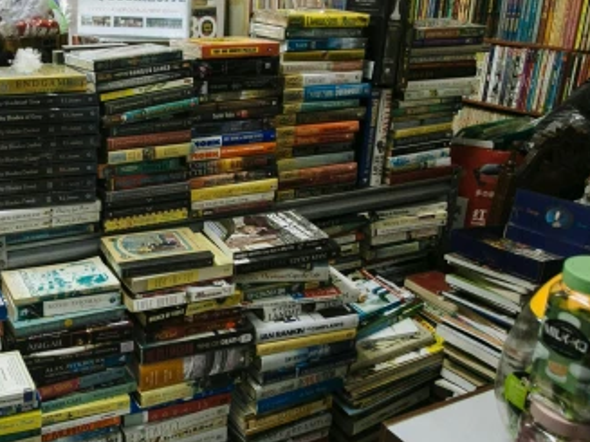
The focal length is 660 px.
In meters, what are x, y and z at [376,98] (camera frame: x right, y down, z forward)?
(0.24, -0.40, 2.23)

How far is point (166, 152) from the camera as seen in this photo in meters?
1.84

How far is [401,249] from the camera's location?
2.51 metres

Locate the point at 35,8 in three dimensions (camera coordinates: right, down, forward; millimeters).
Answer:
(-847, -696, 2044)

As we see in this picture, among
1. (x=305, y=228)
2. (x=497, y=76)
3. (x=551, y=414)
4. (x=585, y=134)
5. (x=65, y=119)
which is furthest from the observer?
(x=497, y=76)

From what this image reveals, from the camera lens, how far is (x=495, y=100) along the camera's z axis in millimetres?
3475

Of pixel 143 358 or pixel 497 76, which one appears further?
pixel 497 76

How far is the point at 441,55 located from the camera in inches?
92.0

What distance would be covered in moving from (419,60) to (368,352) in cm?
96

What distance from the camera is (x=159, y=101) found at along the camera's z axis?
181cm

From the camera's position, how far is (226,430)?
6.31 feet

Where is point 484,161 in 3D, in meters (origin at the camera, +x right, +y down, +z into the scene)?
(0.66, -0.22, 2.59)

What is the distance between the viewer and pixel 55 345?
1.59 meters

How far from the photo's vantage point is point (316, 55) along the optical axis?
2.10m

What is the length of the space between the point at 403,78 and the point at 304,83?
362 mm

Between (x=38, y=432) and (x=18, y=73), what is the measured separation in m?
0.92

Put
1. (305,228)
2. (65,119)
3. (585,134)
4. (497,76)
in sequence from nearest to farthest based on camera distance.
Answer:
(65,119) < (305,228) < (585,134) < (497,76)

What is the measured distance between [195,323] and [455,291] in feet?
2.75

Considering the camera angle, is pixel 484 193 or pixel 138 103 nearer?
pixel 138 103

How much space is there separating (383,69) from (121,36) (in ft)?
2.72

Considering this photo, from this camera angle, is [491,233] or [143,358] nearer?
[143,358]

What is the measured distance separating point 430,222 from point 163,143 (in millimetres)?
1104

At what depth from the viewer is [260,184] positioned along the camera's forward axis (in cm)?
203
